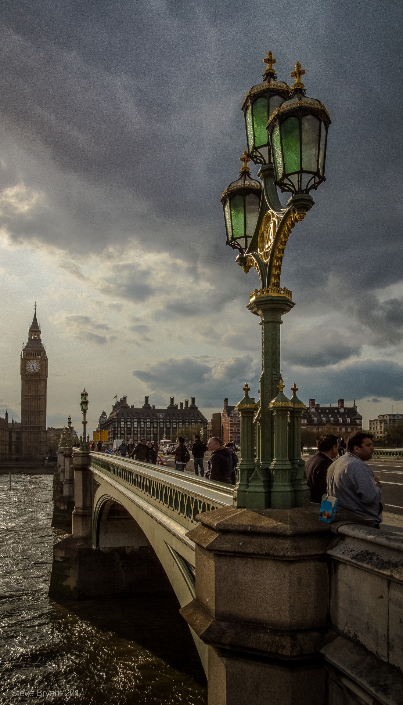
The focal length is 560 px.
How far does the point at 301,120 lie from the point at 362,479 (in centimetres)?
263

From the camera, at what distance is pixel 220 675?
3877 millimetres

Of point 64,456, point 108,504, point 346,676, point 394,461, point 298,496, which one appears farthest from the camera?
point 64,456

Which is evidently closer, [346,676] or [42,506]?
[346,676]

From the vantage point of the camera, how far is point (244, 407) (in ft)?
14.5

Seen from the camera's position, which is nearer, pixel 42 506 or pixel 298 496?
pixel 298 496

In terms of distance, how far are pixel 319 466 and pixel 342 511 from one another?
1669mm

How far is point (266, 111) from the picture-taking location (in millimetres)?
5199

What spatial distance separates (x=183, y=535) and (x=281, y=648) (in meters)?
3.94

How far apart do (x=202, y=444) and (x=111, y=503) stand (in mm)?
8479

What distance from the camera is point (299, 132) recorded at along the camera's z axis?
13.6 ft

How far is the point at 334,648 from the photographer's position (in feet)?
11.1

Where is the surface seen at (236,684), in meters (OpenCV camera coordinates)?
(0.23, 2.22, 3.77)

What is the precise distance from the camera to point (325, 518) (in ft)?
11.9

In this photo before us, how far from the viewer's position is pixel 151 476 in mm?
10750

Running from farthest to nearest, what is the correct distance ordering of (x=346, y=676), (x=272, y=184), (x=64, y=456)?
(x=64, y=456)
(x=272, y=184)
(x=346, y=676)

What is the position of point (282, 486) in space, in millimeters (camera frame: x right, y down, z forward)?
(591, 977, 4102)

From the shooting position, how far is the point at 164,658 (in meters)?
15.1

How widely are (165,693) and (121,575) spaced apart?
8.93 metres

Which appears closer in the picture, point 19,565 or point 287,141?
point 287,141

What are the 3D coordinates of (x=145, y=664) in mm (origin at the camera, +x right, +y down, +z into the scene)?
(-1464, 8122, 14680)

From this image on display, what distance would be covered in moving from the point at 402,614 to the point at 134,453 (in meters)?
21.0

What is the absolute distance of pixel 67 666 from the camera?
1450 cm
